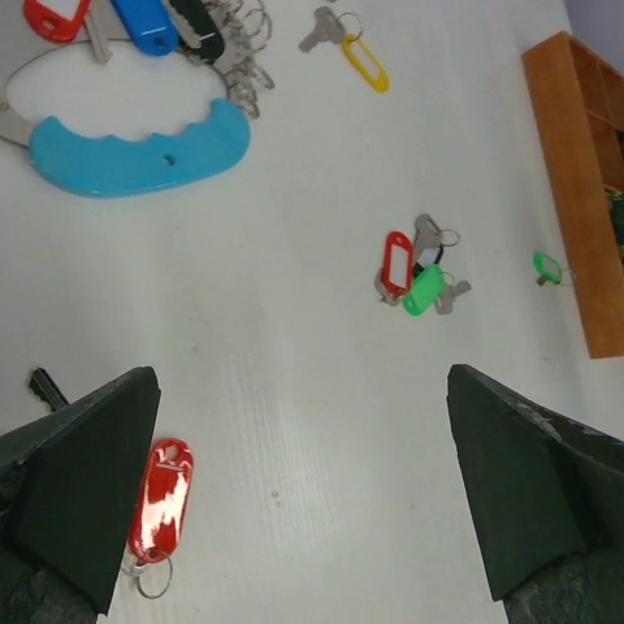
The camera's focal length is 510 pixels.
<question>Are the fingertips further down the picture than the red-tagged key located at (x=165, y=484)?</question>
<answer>No.</answer>
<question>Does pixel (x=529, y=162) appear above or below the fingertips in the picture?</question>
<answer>Pixel (x=529, y=162) appears above the fingertips in the picture.</answer>
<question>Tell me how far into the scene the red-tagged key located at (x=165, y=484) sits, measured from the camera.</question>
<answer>Close to 21 centimetres.</answer>
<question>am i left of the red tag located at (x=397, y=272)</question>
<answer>Yes.</answer>
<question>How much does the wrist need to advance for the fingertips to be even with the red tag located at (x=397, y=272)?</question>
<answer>Approx. 15 centimetres.</answer>
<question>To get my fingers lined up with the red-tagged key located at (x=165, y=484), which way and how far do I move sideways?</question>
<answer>6 centimetres left.</answer>
